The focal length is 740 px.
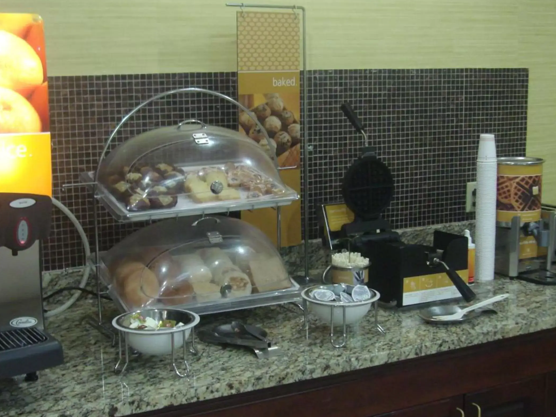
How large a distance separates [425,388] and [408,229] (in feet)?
2.76

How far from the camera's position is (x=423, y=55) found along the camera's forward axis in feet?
8.61

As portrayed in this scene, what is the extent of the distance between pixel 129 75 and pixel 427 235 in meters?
1.19

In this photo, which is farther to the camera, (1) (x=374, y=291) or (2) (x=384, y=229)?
(2) (x=384, y=229)

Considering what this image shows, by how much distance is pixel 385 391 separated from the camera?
1.84 metres

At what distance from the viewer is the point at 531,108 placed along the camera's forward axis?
2879 millimetres

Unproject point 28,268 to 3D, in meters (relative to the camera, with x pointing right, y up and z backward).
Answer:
(-0.53, -0.13, -1.56)

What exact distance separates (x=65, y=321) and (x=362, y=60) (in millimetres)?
1290

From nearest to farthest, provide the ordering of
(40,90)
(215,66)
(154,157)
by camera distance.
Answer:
(40,90), (154,157), (215,66)

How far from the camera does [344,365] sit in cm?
172

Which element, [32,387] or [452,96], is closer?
[32,387]

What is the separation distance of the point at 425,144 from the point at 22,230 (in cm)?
158

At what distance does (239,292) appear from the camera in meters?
1.86

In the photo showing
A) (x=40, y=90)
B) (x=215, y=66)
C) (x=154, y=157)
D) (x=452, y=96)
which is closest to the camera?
(x=40, y=90)

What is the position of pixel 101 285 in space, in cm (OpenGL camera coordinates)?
(-50, -22, -207)

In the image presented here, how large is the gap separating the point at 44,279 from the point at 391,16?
1424 millimetres

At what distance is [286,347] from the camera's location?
179 cm

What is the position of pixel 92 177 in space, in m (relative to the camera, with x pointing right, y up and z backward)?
(-0.50, 0.08, -2.00)

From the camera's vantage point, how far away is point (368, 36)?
2507mm

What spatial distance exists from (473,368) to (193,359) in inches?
29.7

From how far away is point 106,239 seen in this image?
7.08 feet

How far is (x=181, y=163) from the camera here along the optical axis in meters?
1.90
